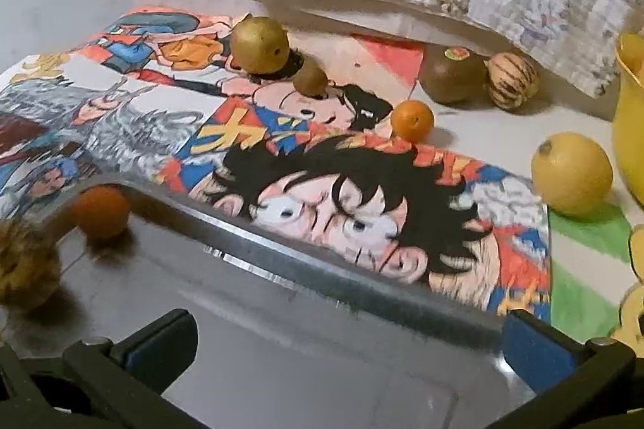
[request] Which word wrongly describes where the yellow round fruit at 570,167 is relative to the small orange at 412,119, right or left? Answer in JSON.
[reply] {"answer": "left"}
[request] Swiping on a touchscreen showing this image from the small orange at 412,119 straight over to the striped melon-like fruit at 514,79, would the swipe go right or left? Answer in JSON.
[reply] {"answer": "right"}
